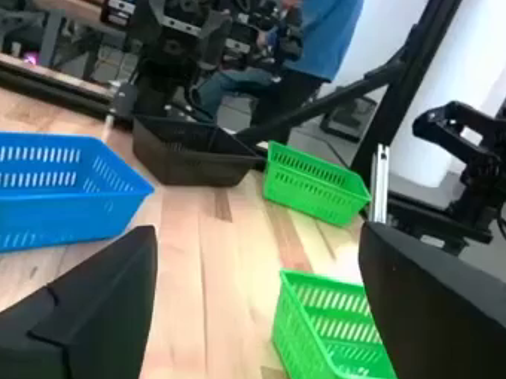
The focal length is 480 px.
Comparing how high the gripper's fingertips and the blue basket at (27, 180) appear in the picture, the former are lower.
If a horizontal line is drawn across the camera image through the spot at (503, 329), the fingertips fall above it.
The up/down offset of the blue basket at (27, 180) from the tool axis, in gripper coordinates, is 11.9 centimeters down.
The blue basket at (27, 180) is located 40.2 centimeters from the end effector's fingertips.
